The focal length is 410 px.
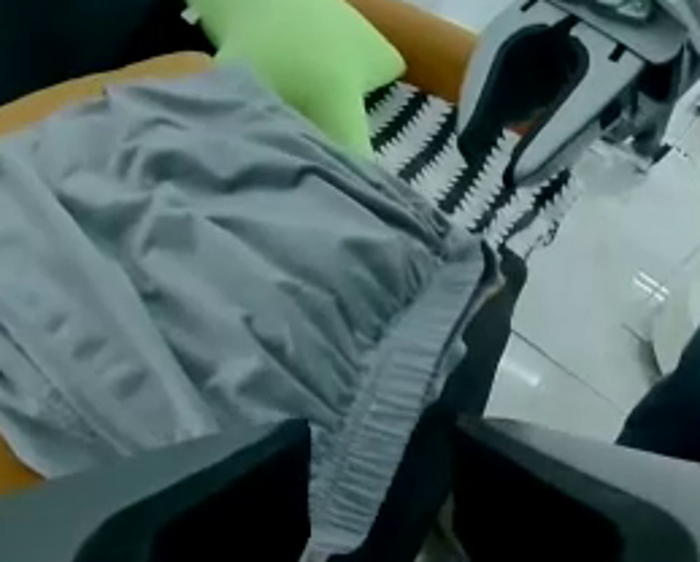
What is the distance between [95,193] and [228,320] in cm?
8.9

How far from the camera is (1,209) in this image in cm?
14.6

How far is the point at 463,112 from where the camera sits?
228 mm

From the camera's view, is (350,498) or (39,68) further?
(39,68)

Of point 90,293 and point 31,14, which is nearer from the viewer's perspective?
point 90,293

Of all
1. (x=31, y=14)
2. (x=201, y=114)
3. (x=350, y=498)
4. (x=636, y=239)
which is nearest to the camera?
(x=350, y=498)

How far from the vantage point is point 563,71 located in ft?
0.729

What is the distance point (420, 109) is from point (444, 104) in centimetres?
5.6

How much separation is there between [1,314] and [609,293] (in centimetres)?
150.7

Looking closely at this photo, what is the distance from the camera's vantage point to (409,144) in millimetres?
553

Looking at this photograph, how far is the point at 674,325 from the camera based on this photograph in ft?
3.294

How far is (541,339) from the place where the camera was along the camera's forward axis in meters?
1.063

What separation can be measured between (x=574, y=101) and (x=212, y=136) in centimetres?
19.8

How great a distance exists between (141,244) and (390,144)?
0.441 m

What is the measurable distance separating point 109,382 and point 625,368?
127.9 centimetres

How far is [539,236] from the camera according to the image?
1.955ft

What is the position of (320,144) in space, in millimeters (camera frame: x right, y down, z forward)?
(-19, -81, 235)

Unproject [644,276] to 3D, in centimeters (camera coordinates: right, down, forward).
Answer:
(112.0, 1.6, 135.2)

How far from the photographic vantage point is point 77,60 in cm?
38.6

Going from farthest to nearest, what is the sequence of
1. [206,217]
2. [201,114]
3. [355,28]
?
[355,28]
[201,114]
[206,217]

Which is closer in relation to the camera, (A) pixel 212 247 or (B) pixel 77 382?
(B) pixel 77 382

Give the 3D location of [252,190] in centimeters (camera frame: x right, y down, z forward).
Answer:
(-5.0, -4.5, 20.1)

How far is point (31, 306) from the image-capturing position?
5.24 inches
